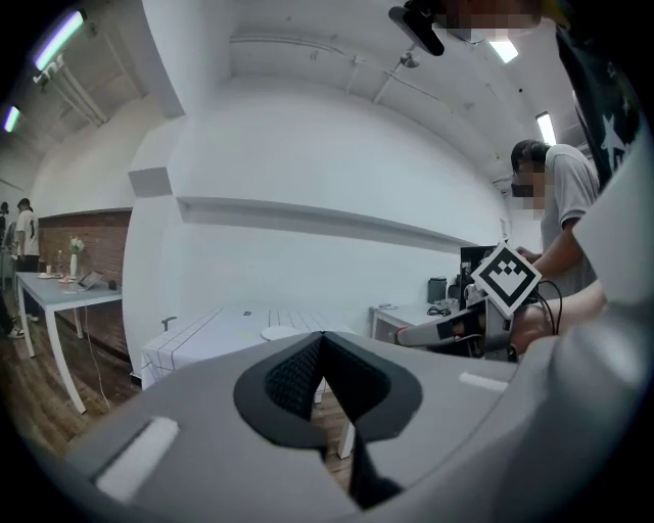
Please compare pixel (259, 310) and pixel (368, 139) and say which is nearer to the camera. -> pixel (259, 310)
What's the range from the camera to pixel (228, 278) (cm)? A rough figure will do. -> 96
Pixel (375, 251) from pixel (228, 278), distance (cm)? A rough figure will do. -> 116
